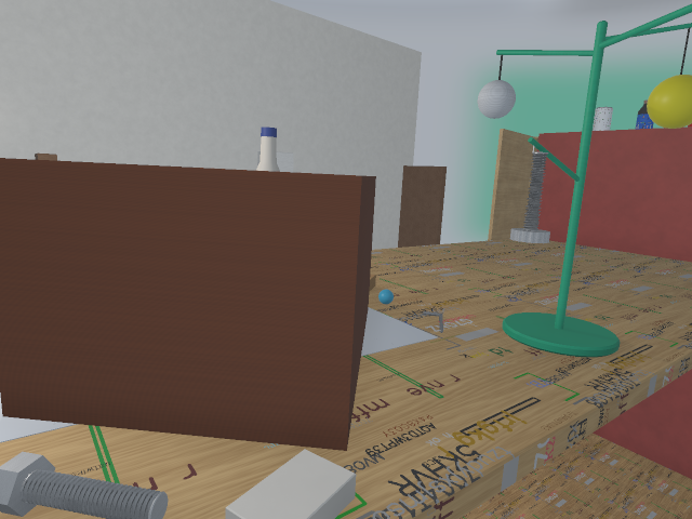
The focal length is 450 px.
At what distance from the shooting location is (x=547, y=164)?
70.73 inches

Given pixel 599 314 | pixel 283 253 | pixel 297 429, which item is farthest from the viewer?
pixel 599 314

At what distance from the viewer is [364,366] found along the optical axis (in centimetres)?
53.0

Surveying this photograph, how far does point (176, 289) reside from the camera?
0.352 metres

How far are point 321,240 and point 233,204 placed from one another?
0.235 feet

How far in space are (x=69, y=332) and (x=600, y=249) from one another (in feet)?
5.632

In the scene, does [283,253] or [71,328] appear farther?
[71,328]

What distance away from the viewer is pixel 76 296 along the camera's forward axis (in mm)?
362

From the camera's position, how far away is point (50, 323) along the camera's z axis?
1.208 ft

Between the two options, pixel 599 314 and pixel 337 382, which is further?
pixel 599 314

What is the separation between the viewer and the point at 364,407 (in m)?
0.436

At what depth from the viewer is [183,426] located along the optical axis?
0.374 m

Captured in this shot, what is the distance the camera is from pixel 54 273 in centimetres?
36.0

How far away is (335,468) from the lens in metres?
0.311

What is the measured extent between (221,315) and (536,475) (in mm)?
1480

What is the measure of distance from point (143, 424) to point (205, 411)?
5.7 cm

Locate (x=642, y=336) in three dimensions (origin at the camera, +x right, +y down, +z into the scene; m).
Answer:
(0.454, 0.118, 0.685)

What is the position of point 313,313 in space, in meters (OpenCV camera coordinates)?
(-0.025, 0.041, 0.346)

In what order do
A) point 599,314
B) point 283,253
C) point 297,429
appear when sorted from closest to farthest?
point 283,253 < point 297,429 < point 599,314

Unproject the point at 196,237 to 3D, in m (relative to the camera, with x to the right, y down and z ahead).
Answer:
(-0.115, -0.017, 0.343)

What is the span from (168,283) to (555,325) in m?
0.551

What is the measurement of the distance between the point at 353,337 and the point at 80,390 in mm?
236

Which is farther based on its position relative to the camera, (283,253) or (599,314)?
(599,314)
